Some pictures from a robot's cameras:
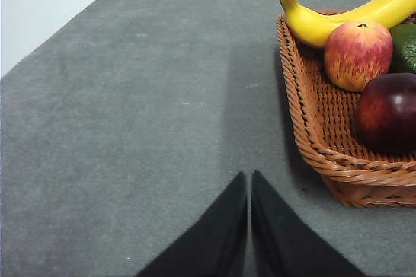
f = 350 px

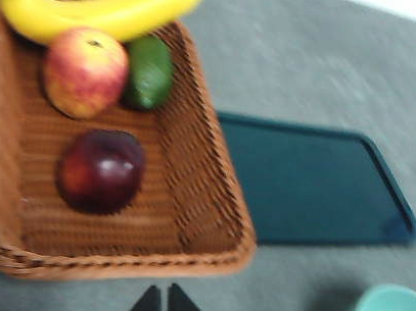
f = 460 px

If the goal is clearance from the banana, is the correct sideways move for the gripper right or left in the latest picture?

right

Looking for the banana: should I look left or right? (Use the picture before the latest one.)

right

